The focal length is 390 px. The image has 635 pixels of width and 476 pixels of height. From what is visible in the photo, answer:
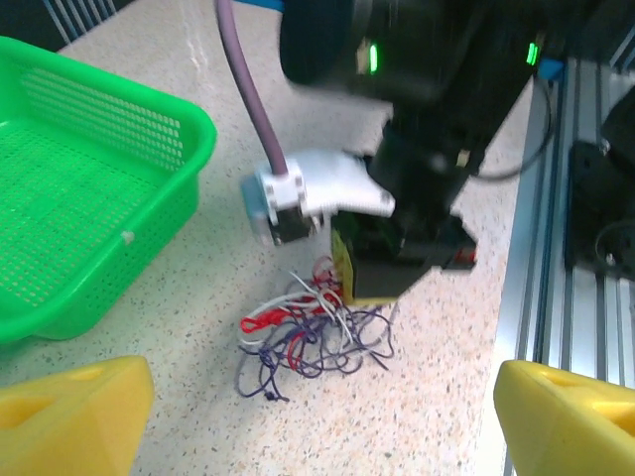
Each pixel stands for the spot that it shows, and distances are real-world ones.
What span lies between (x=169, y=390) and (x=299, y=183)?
225 millimetres

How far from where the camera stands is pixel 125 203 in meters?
0.419

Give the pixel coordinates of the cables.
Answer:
(308, 343)

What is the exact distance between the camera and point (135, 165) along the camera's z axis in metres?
0.447

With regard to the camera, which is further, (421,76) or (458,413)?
(458,413)

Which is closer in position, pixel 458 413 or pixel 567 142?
pixel 458 413

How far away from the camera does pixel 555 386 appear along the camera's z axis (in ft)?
0.245

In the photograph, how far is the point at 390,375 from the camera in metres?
0.323

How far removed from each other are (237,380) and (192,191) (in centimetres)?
18.2

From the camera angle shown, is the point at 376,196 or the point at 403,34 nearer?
the point at 403,34

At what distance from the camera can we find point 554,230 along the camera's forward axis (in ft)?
1.354

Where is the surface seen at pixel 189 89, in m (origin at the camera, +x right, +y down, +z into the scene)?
(-0.183, -0.210, 0.547)

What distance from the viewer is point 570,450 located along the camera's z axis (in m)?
0.067

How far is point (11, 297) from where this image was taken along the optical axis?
352mm

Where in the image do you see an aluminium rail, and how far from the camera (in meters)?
(551,258), 0.393 meters

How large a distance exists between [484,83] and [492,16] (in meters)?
0.027

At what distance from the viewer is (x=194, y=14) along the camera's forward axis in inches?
26.55

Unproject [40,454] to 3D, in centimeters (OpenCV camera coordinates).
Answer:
(-4.3, 3.4, 6.0)

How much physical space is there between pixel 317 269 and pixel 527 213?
0.244 metres
